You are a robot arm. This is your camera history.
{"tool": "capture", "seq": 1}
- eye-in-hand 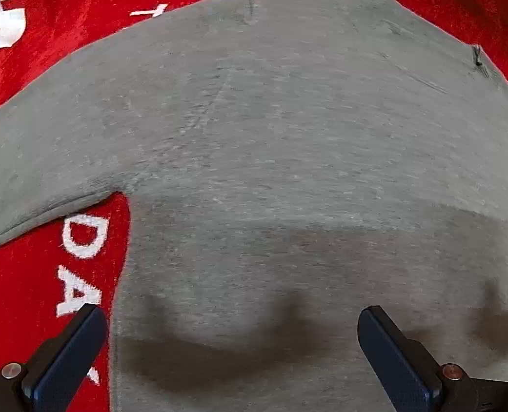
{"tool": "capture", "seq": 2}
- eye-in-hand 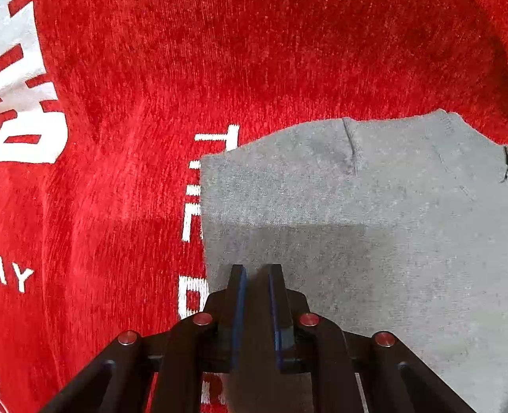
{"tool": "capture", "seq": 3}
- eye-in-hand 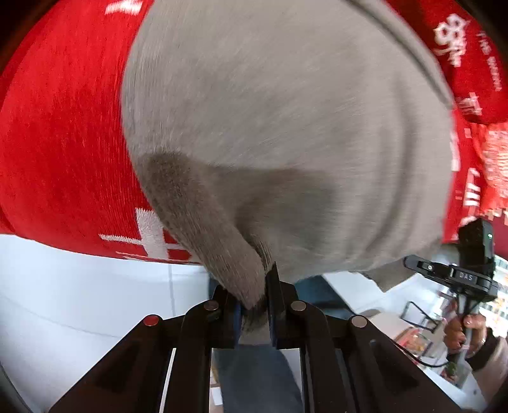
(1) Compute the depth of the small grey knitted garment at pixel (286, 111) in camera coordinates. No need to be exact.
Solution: 92 mm
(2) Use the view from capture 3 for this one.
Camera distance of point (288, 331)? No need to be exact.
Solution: 72 mm
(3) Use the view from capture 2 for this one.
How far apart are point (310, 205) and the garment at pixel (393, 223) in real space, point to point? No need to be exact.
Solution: 57 mm
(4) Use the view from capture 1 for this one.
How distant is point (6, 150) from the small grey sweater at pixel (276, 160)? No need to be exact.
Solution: 221 mm
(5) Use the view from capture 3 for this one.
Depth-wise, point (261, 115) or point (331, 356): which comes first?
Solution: point (331, 356)
